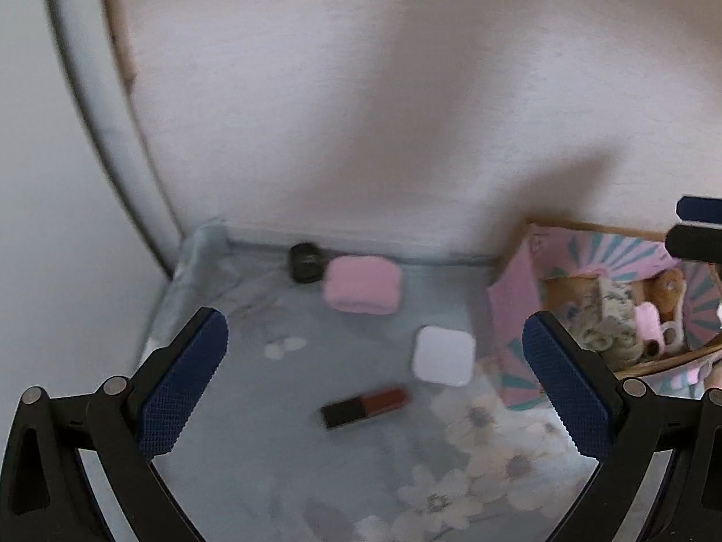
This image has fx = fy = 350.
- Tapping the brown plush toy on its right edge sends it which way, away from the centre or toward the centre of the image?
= toward the centre
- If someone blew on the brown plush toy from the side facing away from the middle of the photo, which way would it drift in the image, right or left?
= left
